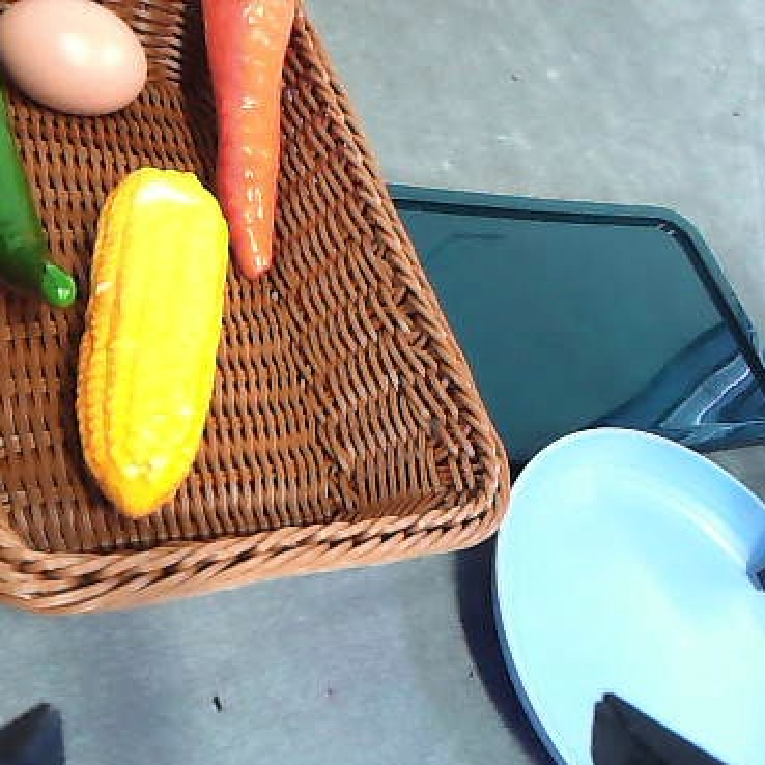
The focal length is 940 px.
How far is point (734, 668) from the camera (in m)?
0.434
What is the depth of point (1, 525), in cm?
24.4
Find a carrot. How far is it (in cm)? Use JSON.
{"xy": [247, 32], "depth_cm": 38.3}
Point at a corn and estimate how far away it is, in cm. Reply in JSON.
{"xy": [160, 247], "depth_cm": 32.1}
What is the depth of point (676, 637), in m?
0.427
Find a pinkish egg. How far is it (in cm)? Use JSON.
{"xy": [73, 57], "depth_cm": 36.6}
